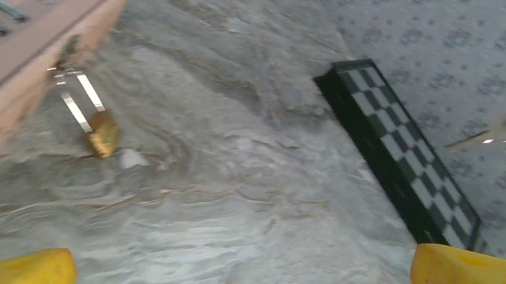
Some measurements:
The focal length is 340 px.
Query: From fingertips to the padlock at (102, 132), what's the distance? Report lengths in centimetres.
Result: Around 18.7 cm.
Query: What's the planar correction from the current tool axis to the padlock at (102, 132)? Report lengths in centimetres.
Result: 10.1 cm to the left, then 3.0 cm down.
